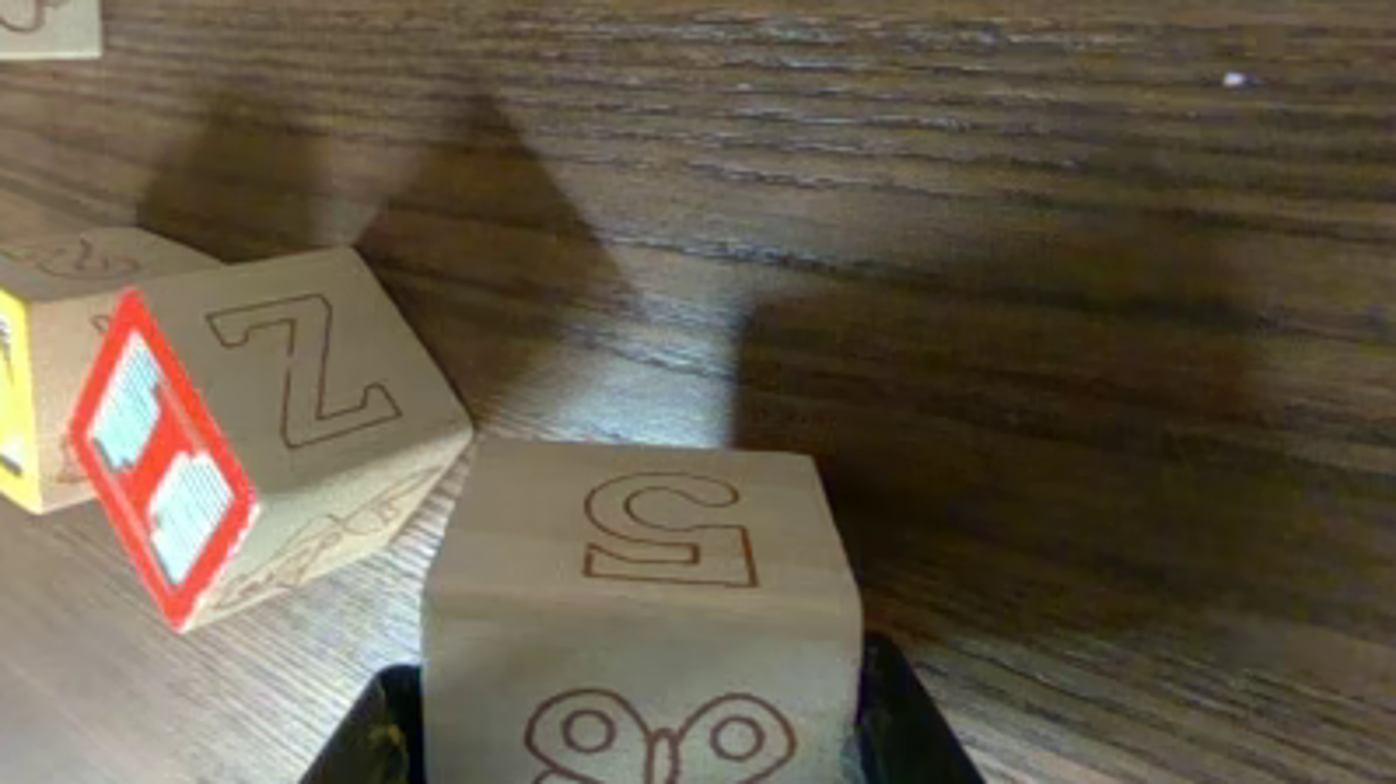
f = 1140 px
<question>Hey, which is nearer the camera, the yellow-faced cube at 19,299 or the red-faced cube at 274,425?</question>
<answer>the red-faced cube</answer>
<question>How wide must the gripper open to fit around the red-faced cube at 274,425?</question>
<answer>1.6 in</answer>
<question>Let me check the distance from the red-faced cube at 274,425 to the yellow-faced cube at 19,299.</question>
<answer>1.8 in</answer>
